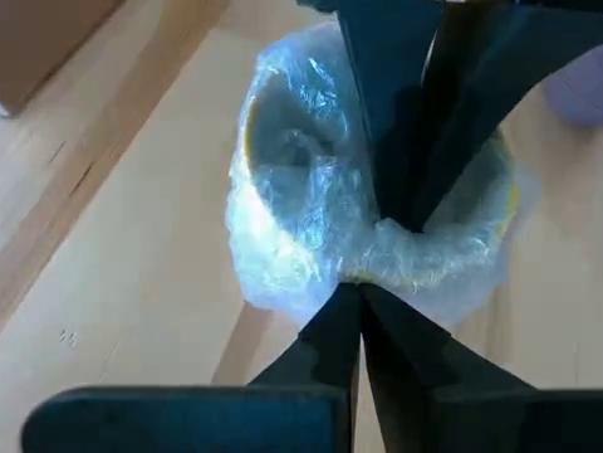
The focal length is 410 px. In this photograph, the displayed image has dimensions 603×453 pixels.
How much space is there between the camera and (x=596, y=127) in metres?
0.302

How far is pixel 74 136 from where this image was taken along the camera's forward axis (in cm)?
23.1

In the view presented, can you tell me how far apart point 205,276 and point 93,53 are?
6.25 inches

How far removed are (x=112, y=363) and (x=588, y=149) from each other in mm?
340

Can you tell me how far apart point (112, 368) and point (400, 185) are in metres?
0.156

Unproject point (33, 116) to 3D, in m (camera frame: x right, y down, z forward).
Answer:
(-0.148, -0.061, 0.232)

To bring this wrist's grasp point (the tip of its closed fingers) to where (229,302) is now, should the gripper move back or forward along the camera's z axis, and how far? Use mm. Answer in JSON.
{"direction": "forward", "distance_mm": 99}

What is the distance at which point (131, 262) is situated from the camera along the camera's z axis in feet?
0.685

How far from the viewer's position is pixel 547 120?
0.971 feet

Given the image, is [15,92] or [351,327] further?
[15,92]

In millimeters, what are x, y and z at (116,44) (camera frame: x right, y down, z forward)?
(-116, -114, 260)

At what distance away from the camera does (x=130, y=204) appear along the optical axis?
0.220 metres

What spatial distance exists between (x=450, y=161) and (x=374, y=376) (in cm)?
5.7

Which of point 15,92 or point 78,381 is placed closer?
point 78,381

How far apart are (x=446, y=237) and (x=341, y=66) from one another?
57 mm

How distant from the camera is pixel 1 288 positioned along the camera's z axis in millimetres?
195

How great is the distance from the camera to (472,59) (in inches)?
3.47

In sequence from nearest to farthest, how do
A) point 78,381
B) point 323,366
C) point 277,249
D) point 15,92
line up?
1. point 323,366
2. point 277,249
3. point 78,381
4. point 15,92

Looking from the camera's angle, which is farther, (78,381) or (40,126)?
(40,126)

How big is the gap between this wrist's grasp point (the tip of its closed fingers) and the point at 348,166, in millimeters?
39

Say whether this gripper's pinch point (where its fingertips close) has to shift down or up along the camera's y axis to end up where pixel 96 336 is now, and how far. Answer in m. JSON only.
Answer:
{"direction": "down", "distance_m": 0.031}

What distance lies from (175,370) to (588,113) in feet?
1.026

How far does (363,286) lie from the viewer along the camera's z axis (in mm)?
104

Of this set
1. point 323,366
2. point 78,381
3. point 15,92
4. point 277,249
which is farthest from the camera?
point 15,92

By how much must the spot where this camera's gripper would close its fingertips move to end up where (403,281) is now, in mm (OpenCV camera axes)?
(12, -5, 2)

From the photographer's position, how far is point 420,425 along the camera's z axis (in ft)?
0.201

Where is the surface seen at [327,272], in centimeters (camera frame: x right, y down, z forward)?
(0.7, 1.2, 10.9)
